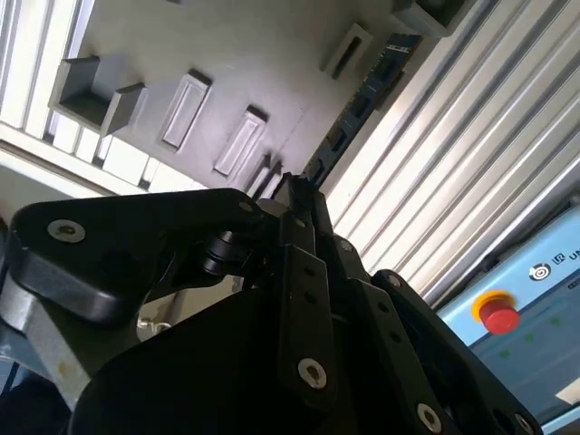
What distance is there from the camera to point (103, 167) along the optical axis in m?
0.291

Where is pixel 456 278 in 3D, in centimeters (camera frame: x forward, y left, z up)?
(34.5, -16.2, -6.0)

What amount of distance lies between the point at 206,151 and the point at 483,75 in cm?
21.4

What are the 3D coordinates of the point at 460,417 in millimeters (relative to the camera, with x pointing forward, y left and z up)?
(81, -39, -46)

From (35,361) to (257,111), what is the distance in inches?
8.73

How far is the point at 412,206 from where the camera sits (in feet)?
1.017

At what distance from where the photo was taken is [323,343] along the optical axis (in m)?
0.071

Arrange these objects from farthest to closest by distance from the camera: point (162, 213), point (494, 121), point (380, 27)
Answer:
point (494, 121) → point (380, 27) → point (162, 213)

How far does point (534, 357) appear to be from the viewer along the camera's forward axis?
35.2 cm

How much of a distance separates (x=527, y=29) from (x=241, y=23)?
0.650 ft

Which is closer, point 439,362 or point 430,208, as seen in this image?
point 439,362

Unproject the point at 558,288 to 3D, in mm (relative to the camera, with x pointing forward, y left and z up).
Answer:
(313, -238, -63)

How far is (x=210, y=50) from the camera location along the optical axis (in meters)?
0.245

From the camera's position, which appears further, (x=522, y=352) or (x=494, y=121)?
(x=522, y=352)

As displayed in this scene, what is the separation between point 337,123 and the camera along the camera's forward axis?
0.555 ft

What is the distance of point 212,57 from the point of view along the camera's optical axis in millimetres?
247

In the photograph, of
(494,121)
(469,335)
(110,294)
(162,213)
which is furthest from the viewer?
(469,335)

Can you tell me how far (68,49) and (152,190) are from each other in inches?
4.60

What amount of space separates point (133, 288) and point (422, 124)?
10.35 inches

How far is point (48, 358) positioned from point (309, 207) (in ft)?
0.323

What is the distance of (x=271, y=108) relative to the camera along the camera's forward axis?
263 mm

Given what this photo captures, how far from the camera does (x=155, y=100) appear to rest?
260 millimetres

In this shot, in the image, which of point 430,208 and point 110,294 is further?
point 430,208
